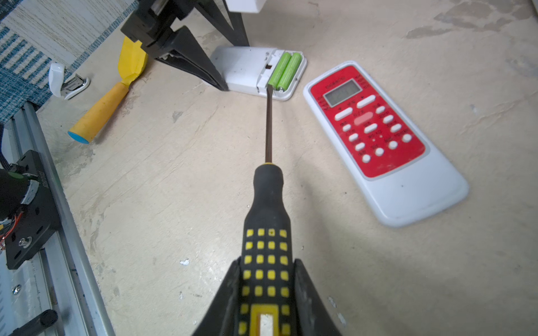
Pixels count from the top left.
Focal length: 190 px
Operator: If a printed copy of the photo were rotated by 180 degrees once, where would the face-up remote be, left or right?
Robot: Left.
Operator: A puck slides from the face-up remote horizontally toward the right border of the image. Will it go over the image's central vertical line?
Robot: No.
